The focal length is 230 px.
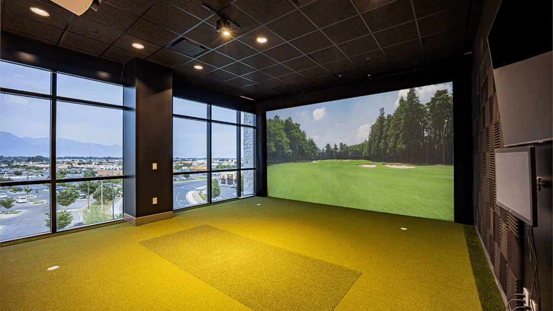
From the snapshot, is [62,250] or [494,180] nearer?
[494,180]

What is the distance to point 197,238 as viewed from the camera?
3.72 meters

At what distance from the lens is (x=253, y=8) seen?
292 cm

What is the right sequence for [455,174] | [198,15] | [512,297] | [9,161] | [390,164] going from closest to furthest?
[512,297] → [198,15] → [9,161] → [455,174] → [390,164]

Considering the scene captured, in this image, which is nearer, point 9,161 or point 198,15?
point 198,15

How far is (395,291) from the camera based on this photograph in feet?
7.39

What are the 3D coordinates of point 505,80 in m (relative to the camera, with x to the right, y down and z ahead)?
(1.63, -0.54, 1.66)

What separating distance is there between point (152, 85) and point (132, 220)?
8.71ft

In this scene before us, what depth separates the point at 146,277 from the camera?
8.27 ft

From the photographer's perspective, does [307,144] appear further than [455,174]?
Yes

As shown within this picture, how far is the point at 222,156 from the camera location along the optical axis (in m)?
6.82

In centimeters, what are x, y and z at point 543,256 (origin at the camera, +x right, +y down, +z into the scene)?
(141, 53, 123)

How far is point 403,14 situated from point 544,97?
2454 mm

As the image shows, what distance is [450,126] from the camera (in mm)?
4777

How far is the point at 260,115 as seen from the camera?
306 inches

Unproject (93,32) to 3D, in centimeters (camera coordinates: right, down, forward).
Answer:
(-272, -182, 345)

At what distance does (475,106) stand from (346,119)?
9.60 feet

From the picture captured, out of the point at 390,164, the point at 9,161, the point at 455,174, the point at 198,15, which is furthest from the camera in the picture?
the point at 390,164

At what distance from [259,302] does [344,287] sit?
0.86 meters

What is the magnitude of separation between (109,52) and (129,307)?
415 cm

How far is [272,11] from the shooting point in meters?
2.99

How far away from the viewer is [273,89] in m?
6.49

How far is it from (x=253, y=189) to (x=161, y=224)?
370cm
